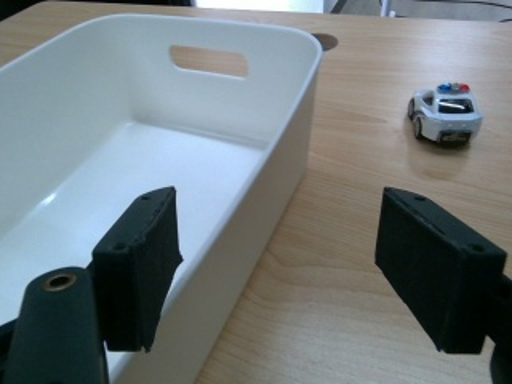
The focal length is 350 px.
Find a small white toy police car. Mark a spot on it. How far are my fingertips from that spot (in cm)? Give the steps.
Where the fingertips would meet: at (274, 218), depth ≈ 11.2 cm
Small white toy police car: at (444, 116), depth ≈ 24.9 cm
Forward = object depth - fingertip depth = 24.9 - 11.2 = 13.7 cm
Right of the fingertips ≈ 13.3 cm
Down from the fingertips ≈ -6.4 cm
Distance = √(forward² + right² + down²) = √(13.7² + 13.3² + (-6.4)²) = 20.1 cm
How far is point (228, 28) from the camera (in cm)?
24.2
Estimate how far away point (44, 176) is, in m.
0.270
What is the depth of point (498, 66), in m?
0.331
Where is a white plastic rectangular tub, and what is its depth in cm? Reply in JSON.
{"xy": [93, 124], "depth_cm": 29.7}
